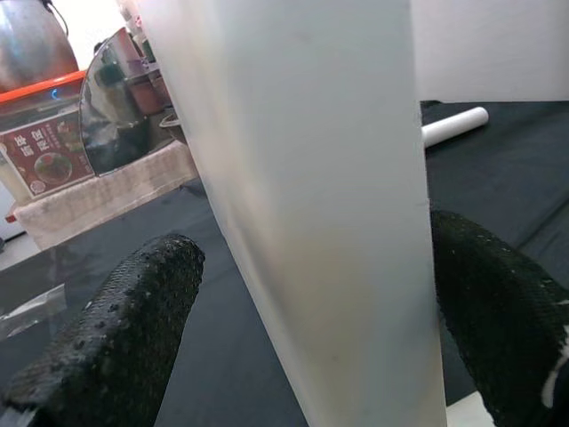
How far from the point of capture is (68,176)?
40.64 inches

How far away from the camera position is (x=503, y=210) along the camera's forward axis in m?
0.315

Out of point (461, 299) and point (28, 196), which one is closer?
point (461, 299)

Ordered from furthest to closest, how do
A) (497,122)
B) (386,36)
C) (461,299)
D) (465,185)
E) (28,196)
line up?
(28,196)
(497,122)
(465,185)
(461,299)
(386,36)

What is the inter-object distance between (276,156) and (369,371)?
0.057 m

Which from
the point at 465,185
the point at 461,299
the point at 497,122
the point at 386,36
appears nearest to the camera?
the point at 386,36

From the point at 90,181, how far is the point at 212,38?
3.705ft

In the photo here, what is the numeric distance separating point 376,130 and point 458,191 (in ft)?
1.105

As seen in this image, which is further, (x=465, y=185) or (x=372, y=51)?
(x=465, y=185)

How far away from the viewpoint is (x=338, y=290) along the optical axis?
0.254 ft

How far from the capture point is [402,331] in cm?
8.2

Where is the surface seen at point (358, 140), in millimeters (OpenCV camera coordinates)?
(13, -13, 67)

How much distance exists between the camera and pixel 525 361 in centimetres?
6.2

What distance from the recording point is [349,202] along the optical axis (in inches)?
2.77

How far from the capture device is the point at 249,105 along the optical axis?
64mm

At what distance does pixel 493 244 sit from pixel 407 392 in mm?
43

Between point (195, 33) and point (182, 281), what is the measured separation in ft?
0.182

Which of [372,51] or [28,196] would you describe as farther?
[28,196]

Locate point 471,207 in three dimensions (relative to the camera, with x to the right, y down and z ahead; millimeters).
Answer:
(168, -3, 332)

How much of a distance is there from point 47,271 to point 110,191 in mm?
600

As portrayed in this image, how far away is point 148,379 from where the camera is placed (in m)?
0.068

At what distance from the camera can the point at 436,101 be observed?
0.672 meters

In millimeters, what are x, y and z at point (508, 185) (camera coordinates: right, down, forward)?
(212, -24, 348)
